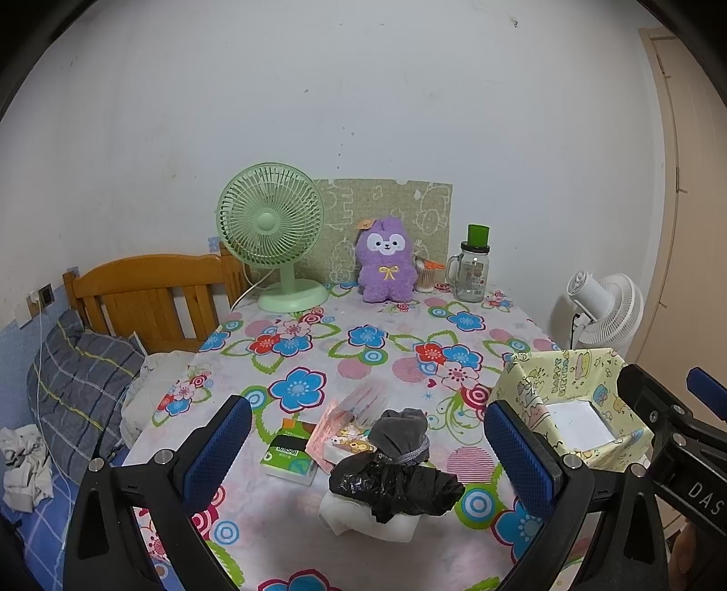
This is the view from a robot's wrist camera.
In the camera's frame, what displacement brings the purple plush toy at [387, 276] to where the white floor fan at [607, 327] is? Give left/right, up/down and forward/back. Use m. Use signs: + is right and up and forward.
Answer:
0.677, -0.122, -0.022
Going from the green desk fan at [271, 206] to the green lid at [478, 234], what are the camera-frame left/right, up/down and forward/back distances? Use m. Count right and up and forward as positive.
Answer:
0.434, -0.012, 0.131
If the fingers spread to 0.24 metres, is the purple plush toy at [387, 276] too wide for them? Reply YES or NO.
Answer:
NO
